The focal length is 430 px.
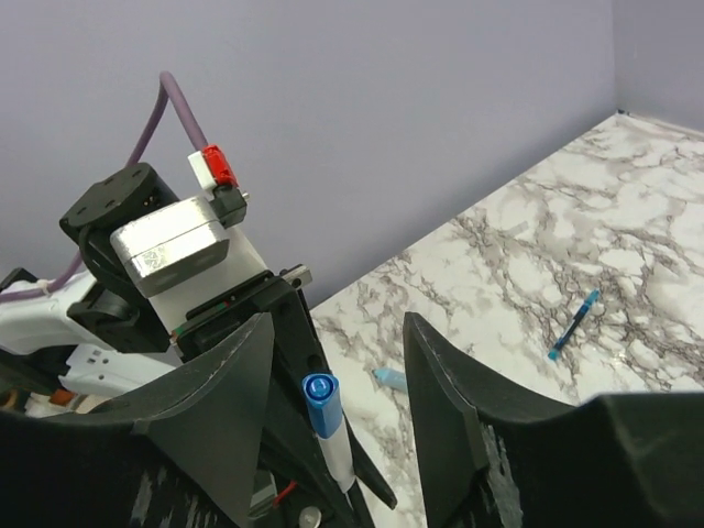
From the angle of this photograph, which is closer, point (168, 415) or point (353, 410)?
point (168, 415)

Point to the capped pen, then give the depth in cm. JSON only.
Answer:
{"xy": [325, 406], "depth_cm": 14.1}

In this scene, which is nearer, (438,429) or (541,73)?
(438,429)

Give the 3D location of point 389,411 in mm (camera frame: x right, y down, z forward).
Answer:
(47, 195, 579)

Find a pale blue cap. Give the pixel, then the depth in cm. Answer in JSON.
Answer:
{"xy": [387, 377], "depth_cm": 61.4}

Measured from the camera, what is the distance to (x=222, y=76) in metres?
0.57

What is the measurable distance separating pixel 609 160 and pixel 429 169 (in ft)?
0.98

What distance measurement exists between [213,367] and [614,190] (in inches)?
28.88

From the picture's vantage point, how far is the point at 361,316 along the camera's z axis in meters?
0.72

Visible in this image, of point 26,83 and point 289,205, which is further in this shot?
point 289,205

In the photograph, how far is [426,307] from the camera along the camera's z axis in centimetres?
67.4

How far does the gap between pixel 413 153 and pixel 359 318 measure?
290mm

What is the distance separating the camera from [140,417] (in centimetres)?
6.7

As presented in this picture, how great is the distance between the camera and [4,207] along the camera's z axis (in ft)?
1.84

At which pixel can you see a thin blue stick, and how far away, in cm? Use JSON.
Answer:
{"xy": [574, 323], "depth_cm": 54.5}

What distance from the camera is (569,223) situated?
66.3 centimetres

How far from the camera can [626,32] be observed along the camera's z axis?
2.325 feet

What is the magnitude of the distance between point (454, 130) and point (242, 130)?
0.35 metres

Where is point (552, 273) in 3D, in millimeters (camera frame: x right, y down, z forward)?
(283, 10, 616)

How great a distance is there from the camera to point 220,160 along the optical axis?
0.637 ft
